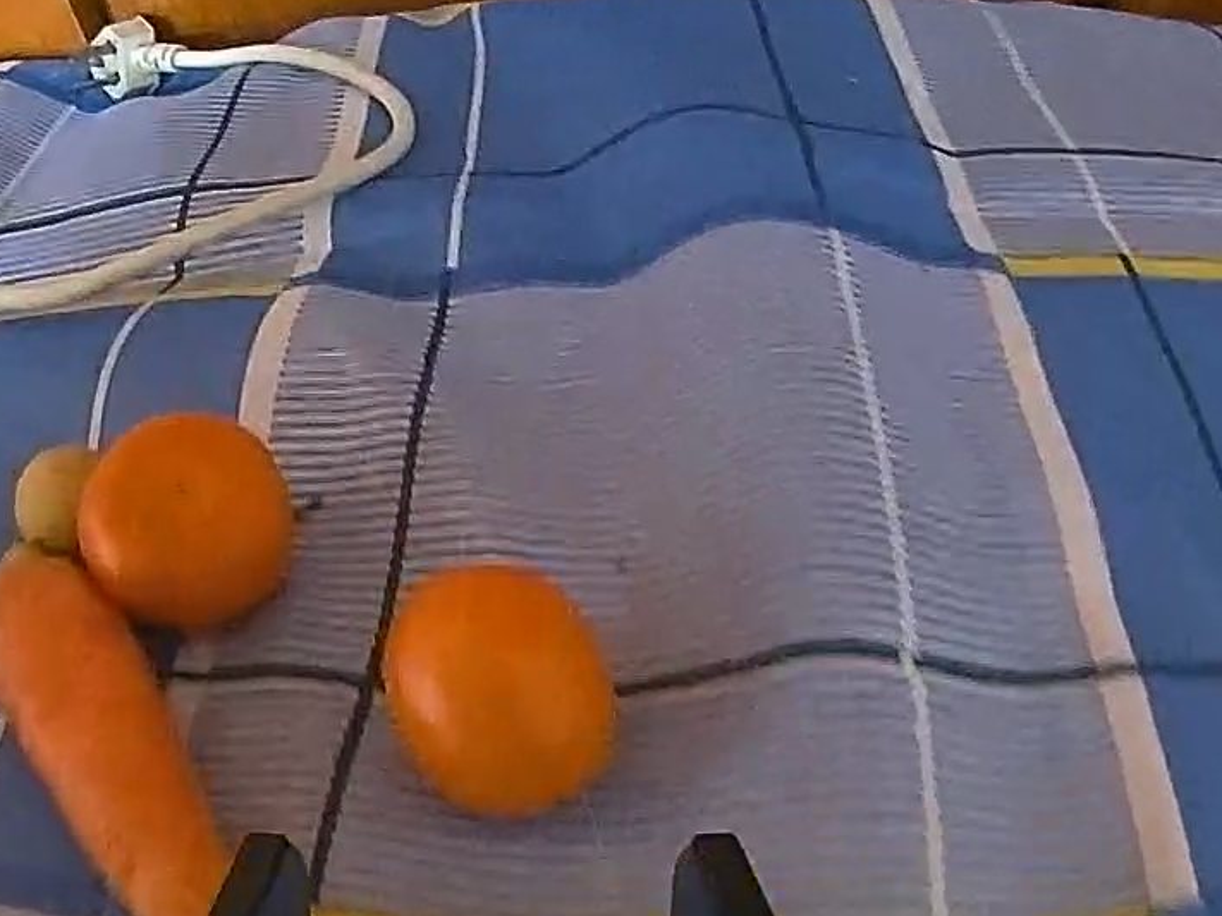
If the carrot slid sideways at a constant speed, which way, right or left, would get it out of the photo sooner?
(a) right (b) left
(b) left
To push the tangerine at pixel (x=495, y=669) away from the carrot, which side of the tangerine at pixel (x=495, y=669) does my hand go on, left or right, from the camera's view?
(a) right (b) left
(b) left
